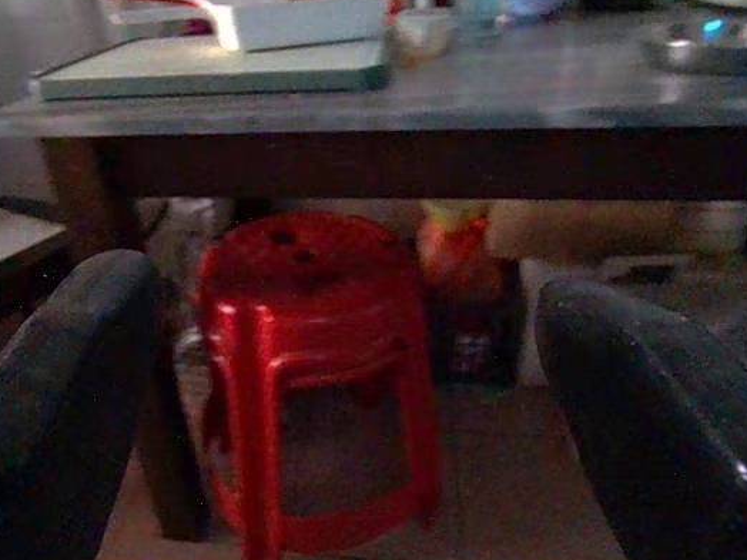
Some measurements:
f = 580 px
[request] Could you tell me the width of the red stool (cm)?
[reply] About 34.1 cm
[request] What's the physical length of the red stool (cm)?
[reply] About 51.7 cm
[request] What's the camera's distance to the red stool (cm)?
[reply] About 72.9 cm
